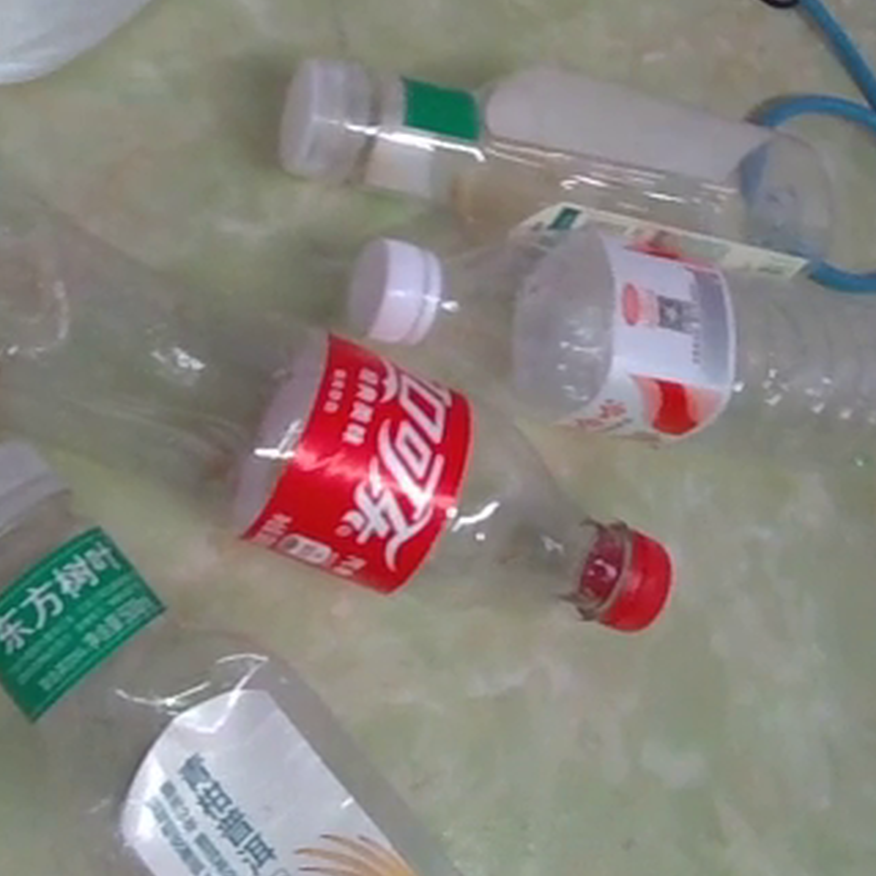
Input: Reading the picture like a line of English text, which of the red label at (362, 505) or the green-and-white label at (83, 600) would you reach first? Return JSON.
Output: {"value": "the green-and-white label"}
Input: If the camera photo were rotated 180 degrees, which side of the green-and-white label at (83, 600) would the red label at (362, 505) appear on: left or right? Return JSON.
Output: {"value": "left"}
